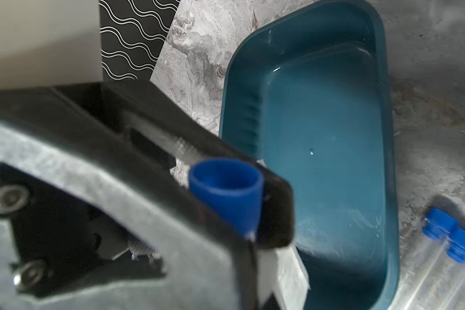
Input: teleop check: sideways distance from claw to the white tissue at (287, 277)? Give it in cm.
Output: 2 centimeters to the right
